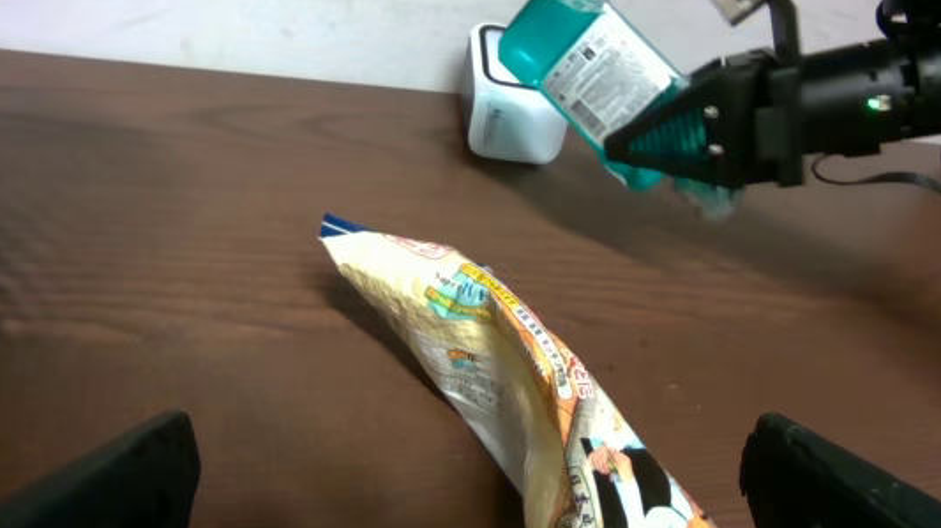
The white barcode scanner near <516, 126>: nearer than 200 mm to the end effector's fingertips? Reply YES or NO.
NO

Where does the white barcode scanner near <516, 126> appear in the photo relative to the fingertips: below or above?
above

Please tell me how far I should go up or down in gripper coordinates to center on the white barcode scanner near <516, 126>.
56 mm down

